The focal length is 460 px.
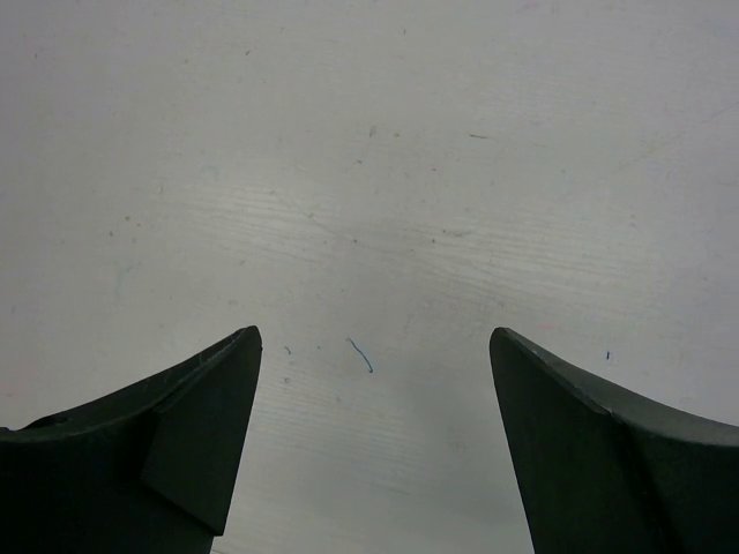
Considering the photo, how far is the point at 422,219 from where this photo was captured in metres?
0.27

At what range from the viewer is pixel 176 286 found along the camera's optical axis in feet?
0.95

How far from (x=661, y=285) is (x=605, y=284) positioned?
28mm

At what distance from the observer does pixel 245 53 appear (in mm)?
293

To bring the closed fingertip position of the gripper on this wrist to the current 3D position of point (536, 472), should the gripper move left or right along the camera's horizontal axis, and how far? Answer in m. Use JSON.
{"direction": "right", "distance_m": 0.039}

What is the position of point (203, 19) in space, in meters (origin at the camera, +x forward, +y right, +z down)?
(0.300, -0.117, -0.178)

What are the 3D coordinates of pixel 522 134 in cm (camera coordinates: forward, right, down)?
(26.0, 8.2, -8.6)

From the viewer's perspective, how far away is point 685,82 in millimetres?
247

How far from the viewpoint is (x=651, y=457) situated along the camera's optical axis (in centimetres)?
6.2

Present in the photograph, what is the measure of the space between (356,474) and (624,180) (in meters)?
0.22

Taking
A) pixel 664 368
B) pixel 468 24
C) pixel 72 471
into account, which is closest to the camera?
pixel 72 471

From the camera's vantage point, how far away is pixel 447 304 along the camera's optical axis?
25.9 centimetres

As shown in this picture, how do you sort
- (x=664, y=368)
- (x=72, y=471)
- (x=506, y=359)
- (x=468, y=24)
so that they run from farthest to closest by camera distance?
1. (x=468, y=24)
2. (x=664, y=368)
3. (x=506, y=359)
4. (x=72, y=471)

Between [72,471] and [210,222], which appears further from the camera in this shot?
[210,222]

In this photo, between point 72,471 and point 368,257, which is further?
point 368,257

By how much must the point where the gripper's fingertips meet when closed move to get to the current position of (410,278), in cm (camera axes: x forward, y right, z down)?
(11.5, 2.0, -2.1)

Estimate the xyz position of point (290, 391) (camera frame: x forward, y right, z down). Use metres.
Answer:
(0.271, -0.053, 0.064)

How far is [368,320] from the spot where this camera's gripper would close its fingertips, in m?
0.12

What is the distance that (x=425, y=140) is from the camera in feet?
0.88

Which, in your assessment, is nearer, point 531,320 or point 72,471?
point 72,471

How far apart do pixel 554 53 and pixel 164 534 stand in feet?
0.95

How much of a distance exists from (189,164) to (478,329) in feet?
0.69

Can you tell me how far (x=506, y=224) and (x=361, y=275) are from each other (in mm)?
88

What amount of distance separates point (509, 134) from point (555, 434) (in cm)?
20.7

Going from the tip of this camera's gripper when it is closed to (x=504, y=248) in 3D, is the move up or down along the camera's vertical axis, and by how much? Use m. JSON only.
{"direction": "up", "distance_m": 0.038}

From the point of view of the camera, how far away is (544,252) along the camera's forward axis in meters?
0.25

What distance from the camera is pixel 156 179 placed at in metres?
0.30
